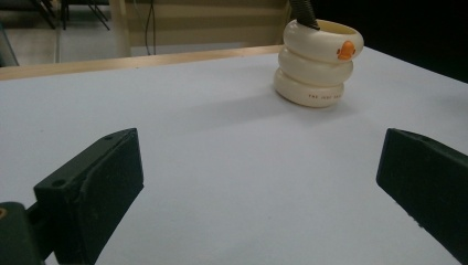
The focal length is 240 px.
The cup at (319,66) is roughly 10.1 centimetres across.
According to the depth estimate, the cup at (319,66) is 29.8 centimetres from the camera.
